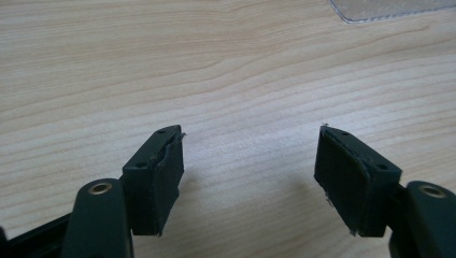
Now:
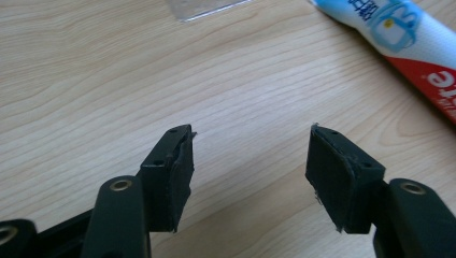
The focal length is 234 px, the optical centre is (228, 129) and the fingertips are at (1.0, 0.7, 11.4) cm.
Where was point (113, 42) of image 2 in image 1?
[280, 31]
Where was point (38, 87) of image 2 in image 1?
[209, 60]
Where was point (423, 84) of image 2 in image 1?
out of view
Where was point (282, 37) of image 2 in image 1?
out of view
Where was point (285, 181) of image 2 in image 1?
out of view
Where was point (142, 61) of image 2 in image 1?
[312, 54]
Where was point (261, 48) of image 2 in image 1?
[440, 62]
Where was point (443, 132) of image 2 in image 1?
out of view
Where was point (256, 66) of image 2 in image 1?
[438, 79]
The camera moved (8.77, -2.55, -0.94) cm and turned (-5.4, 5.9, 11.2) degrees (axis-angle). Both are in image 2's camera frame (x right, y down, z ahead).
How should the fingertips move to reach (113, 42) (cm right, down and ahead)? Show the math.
In image 1: (280, 31)
Lens distortion: small
Without the rotation = (280, 31) rotated by (5.4, -5.9, -11.2) degrees = (234, -1)
Parallax in x = 234 − 113 = 121 px
Pixels from centre = 234 − 228 = 6 px
Depth = (focal length × move right − pixels from centre × move ahead) ÷ parallax = (234 × 8.77 − 6 × (-0.94)) ÷ 121 = (2052.18 − (-5.64)) ÷ 121 = 2057.82 ÷ 121 = 17.0 cm
Right of the camera = (x − centre x) × depth ÷ focal length = (113 − 228) × 17.0 ÷ 234 = -8.4 cm
Down from the camera = (y − centre y) × depth ÷ focal length = (42 − 129) × 17.0 ÷ 234 = -6.3 cm
Offset = (right, down, depth) − fingertips = (-8.4, -6.3, 17.0) − (1.0, 0.7, 11.4) = (-9.4, -7.0, 5.6) cm
Between the fingers? no
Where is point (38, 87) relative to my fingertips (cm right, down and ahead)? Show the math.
In image 1: (209, 60)
Lens distortion: small
Without the rotation = (209, 60) rotated by (5.4, -5.9, -11.2) degrees = (168, 42)
Parallax in x = 168 − 38 = 130 px
Pixels from centre = 168 − 228 = -60 px
Depth = (focal length × move right − pixels from centre × move ahead) ÷ parallax = (234 × 8.77 − (-60) × (-0.94)) ÷ 130 = (2052.18 − 56.4) ÷ 130 = 1995.78 ÷ 130 = 15.4 cm
Right of the camera ≈ -12.7 cm
Down from the camera ≈ -2.8 cm
Offset = (right, down, depth) − fingertips = (-12.7, -2.8, 15.4) − (1.0, 0.7, 11.4) = (-13.7, -3.5, 4.0) cm
Between the fingers? no
